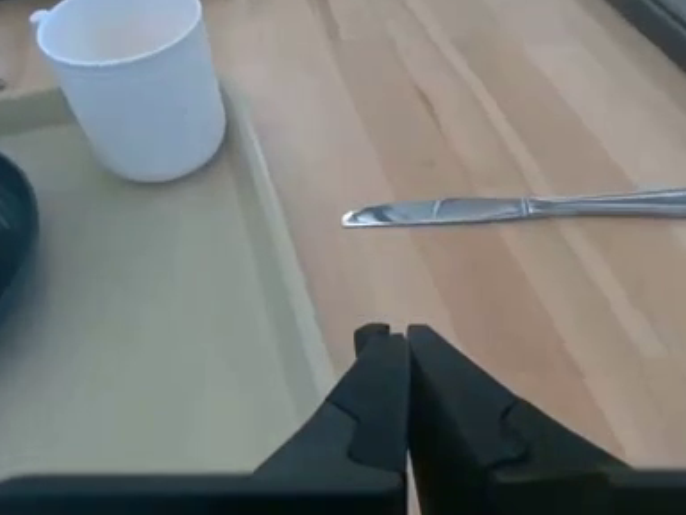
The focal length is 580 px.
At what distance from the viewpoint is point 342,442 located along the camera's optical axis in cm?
6.3

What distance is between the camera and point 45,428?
26.1 cm

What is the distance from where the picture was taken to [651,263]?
308mm

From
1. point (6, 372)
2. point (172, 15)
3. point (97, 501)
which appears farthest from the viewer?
point (172, 15)

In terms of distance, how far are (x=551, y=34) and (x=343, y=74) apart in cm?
17.1

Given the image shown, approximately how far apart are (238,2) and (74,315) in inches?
12.99

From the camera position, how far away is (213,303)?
302mm

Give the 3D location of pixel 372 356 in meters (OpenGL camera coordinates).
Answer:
(0.005, -0.015, -0.090)

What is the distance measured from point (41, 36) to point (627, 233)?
332 mm

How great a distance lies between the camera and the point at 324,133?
0.389 meters

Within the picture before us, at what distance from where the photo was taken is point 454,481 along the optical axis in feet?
0.231

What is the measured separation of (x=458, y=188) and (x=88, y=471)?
0.811 feet

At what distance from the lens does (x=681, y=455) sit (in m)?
0.242

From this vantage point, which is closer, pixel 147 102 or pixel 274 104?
pixel 147 102

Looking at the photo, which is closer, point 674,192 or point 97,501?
point 97,501

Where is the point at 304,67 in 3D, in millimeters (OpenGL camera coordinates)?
(-29, 144, -439)

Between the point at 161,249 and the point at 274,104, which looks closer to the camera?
the point at 161,249

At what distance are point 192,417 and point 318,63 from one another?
28.9 centimetres

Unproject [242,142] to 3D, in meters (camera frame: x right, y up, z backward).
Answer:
(-0.062, 0.071, -0.356)

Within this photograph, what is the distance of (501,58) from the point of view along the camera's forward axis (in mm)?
437

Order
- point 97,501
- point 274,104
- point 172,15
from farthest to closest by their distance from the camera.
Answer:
point 274,104 > point 172,15 > point 97,501

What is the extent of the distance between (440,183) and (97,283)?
0.206m

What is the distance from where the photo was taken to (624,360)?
27.3cm
